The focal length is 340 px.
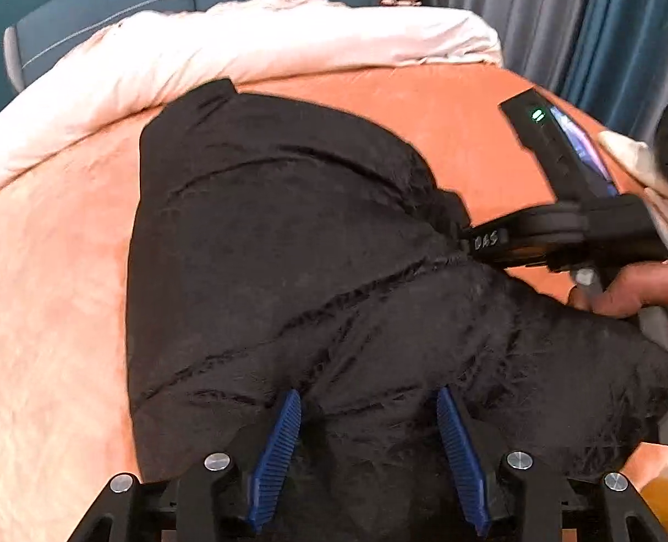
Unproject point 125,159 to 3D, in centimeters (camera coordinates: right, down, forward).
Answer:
(-39.0, -21.8, 52.2)

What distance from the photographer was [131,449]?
0.630 ft

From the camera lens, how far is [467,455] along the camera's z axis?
0.074 metres

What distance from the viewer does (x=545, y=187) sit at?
1.473ft

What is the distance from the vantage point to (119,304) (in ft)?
0.927

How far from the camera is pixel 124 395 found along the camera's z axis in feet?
0.730

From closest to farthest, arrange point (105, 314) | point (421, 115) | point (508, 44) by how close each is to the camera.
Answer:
point (105, 314)
point (421, 115)
point (508, 44)

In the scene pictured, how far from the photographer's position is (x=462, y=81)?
0.788 meters

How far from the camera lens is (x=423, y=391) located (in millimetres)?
119

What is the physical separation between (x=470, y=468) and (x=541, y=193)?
1.594ft

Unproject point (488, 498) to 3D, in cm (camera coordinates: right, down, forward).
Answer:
(3.4, 5.1, 5.8)

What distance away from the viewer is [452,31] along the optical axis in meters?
0.862

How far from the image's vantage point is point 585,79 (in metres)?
1.044

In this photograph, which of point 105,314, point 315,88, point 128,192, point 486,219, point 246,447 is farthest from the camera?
point 315,88

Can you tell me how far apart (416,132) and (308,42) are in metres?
0.430

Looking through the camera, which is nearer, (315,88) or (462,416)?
(462,416)

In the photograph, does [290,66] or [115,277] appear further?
[290,66]

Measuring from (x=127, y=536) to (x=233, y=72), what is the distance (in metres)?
0.874

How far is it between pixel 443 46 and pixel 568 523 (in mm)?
1168

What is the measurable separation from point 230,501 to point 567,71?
1827 mm

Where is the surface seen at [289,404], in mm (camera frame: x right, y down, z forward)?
(-15, 42, 102)

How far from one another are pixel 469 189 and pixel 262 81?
1.959 ft

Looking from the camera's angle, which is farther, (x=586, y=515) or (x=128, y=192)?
(x=128, y=192)
